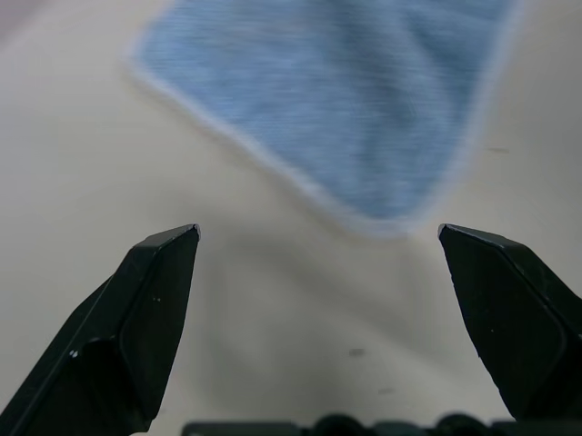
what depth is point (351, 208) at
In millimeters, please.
148
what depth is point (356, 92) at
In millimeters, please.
169
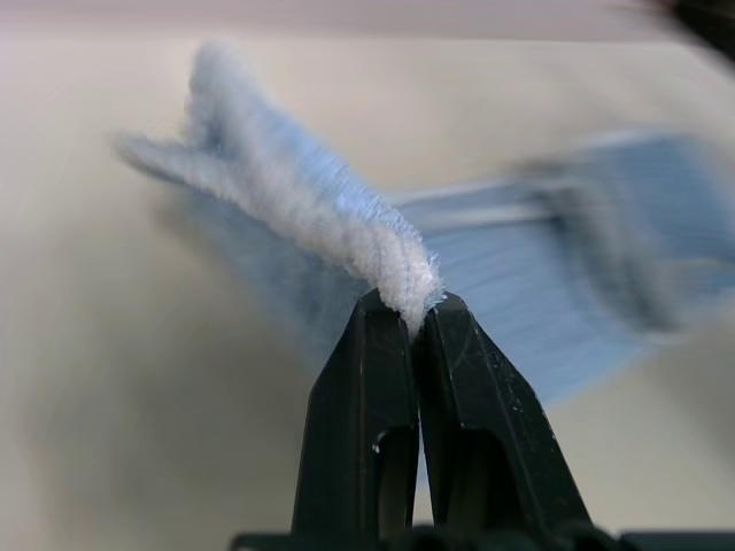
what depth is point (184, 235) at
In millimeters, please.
159
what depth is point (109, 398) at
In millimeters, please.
124
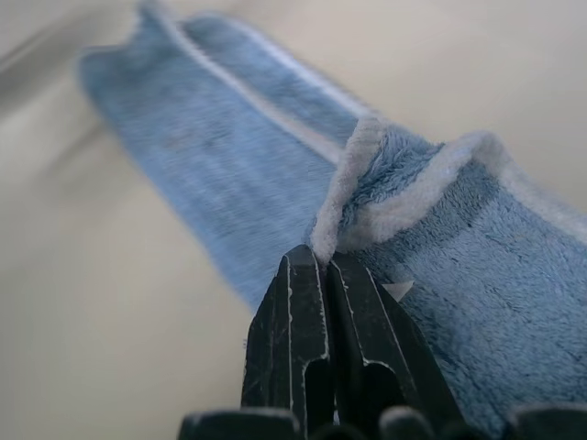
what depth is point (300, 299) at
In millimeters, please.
69
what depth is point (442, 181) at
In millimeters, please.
102
